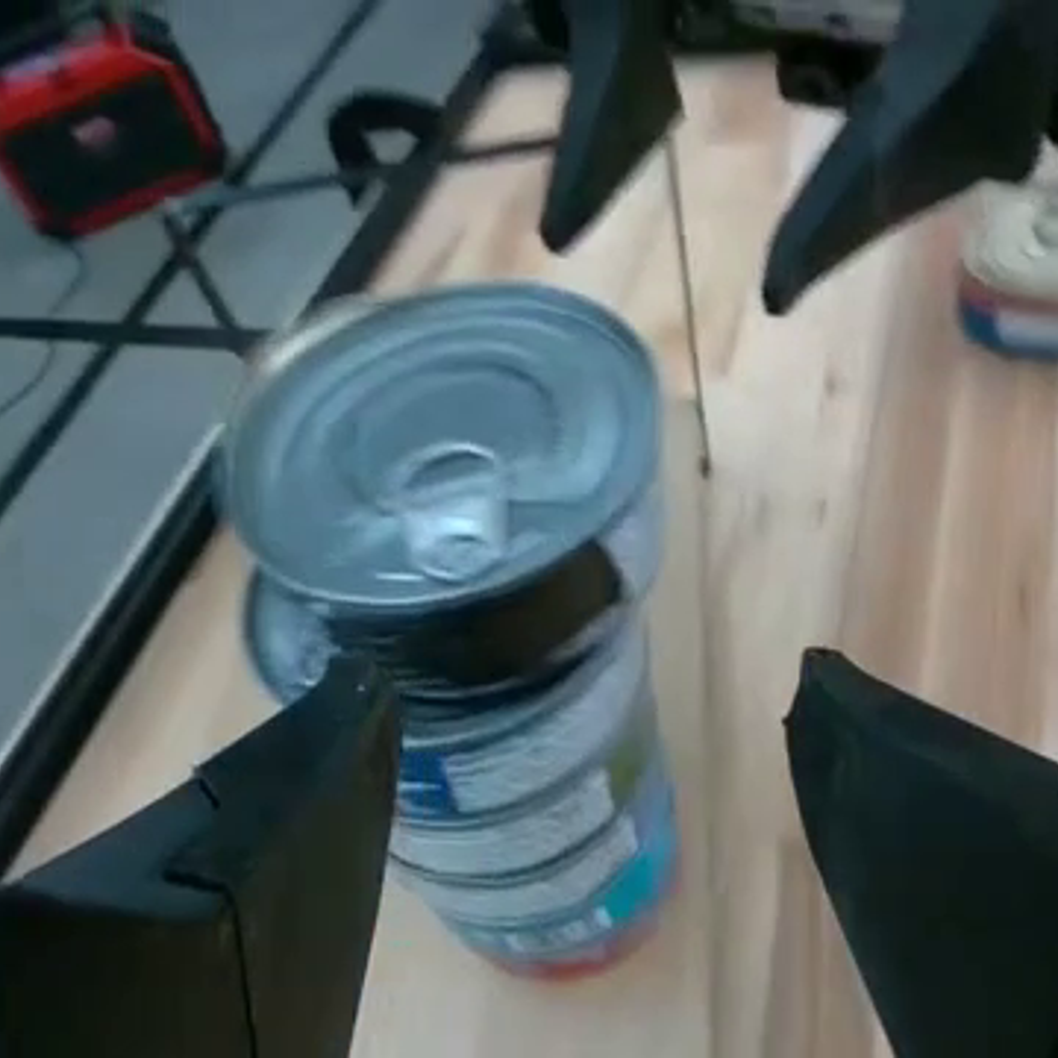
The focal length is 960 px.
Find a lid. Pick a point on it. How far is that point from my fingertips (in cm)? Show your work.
Where the fingertips would meet: at (591, 704), depth: about 11.0 cm
Lid: at (439, 454), depth: about 17.9 cm
Forward = object depth - fingertip depth = 17.9 - 11.0 = 6.9 cm
Right of the fingertips: about -2.2 cm
Down from the fingertips: about -3.5 cm
Distance = sqrt(forward^2 + right^2 + down^2) = sqrt(6.9^2 + (-2.2)^2 + (-3.5)^2) = 8.0 cm
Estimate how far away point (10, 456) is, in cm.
222.3
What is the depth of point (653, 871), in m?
0.279
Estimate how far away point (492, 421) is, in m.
0.182
